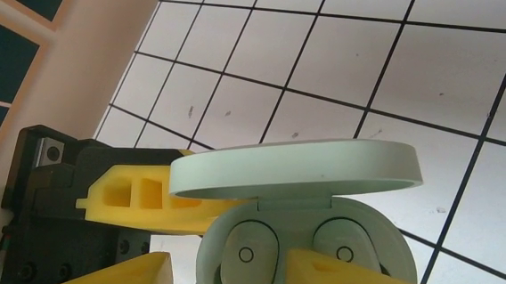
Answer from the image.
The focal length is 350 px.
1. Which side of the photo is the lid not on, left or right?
Left
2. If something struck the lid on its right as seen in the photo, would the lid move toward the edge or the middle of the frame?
The middle
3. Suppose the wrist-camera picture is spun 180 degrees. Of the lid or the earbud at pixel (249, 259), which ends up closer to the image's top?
The earbud
